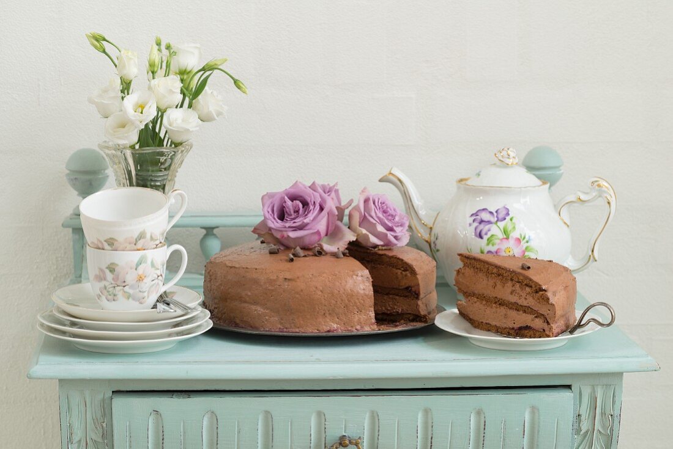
From where this photo was taken, how far away is the chocolate cake near (318, 289)? 117 cm
How far does the white teacup near (128, 218) lie from the point of view of this shot? 121 cm
Estimate the camera's range to the white dessert plate near (125, 343). 113 cm
Tell me the distance from the viewpoint to the slice of chocolate cake near (516, 295). 116 cm
Estimate how far from the lens the white teapot near (500, 215) is. 128 cm
Measure the straight-line distance from the white teapot near (500, 215) to the metal cake platter near (362, 333). 22 cm
